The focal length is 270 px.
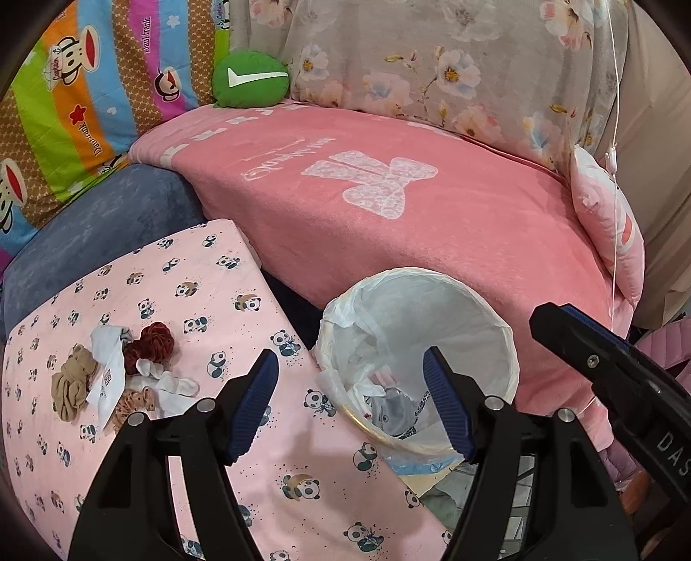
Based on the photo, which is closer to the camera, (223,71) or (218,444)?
(218,444)

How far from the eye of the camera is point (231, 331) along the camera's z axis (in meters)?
0.288

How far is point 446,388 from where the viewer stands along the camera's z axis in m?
0.092

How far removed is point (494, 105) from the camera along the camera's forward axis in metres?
0.621

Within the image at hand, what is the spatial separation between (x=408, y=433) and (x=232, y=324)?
0.347m

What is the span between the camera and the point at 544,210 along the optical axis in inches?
19.39

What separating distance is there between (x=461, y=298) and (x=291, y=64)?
116.6 centimetres

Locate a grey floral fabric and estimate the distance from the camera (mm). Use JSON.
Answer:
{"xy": [432, 65], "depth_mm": 621}

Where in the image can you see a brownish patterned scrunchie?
(134, 401)

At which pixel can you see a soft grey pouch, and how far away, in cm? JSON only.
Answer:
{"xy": [395, 412], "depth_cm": 42.2}

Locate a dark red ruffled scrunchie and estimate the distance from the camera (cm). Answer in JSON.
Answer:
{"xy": [151, 343], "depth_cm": 21.1}

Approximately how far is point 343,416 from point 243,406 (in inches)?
7.17

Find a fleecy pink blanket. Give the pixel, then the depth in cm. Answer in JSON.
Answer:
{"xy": [432, 242], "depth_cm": 37.4}

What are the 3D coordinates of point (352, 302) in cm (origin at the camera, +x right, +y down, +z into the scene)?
(0.1, 2.4, 31.5)

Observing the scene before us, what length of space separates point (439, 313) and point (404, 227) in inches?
5.63

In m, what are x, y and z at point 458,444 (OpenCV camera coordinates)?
(0.036, 0.054, 0.072)

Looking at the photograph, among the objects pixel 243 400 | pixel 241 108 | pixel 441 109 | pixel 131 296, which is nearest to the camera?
pixel 243 400

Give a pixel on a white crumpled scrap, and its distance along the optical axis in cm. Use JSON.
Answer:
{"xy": [173, 384], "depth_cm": 22.2}

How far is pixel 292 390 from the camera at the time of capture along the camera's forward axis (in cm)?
25.2

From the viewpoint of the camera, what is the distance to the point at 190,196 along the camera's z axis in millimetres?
630

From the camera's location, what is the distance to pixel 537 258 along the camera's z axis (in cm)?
38.2

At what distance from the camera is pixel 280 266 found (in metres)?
0.544

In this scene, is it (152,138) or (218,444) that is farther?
(152,138)
